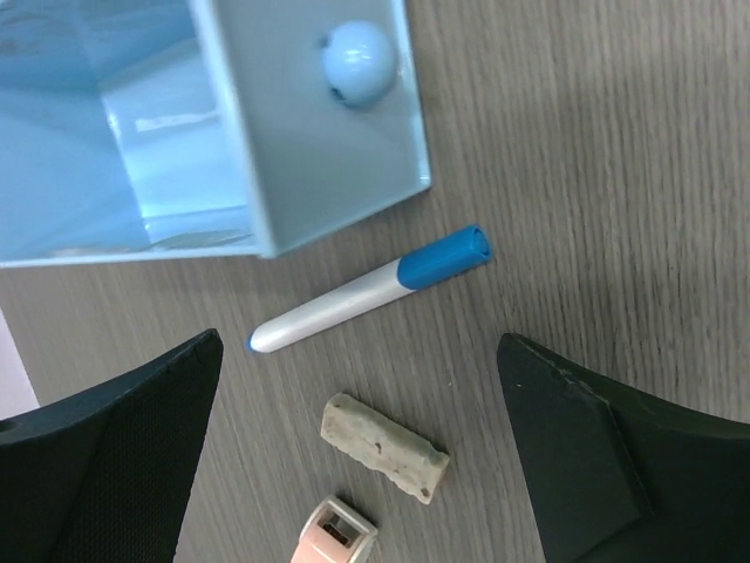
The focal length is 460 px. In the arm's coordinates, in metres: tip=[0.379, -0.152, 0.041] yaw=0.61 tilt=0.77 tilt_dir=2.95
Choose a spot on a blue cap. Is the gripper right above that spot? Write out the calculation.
Blue cap: pixel (464, 249)
Spot straight below the gripper: (407, 312)
Error right in the picture ≈ 0.025 m
Error up in the picture ≈ 0.030 m
Picture right, in the arm's axes = (cos(yaw), sin(yaw)) = (cos(0.61), sin(0.61)) = (0.820, 0.573)
Picture up, in the arm's axes = (-sin(yaw), cos(yaw)) = (-0.573, 0.820)
Move = error right × picture right + error up × picture up = 0.025 × (0.820, 0.573) + 0.030 × (-0.573, 0.820) = (0.003, 0.039) m
Target = tip + move = (0.379, -0.152) + (0.003, 0.039) = (0.382, -0.113) m
Length of the move = √(0.003² + 0.039²) = 0.039 m
Lined up (within 0.02 m)? 0.039 ≥ 0.02, so no
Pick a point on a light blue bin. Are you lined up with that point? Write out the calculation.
Light blue bin: pixel (157, 143)
Spot straight below the gripper: (407, 312)
Error right in the picture ≈ -0.129 m
Error up in the picture ≈ 0.057 m
Picture right, in the arm's axes = (cos(yaw), sin(yaw)) = (cos(0.61), sin(0.61)) = (0.820, 0.573)
Picture up, in the arm's axes = (-sin(yaw), cos(yaw)) = (-0.573, 0.820)
Move = error right × picture right + error up × picture up = -0.129 × (0.820, 0.573) + 0.057 × (-0.573, 0.820) = (-0.138, -0.027) m
Target = tip + move = (0.379, -0.152) + (-0.138, -0.027) = (0.241, -0.179) m
Length of the move = √((-0.138)² + (-0.027)²) = 0.141 m
Lined up (within 0.02 m)? 0.141 ≥ 0.02, so no
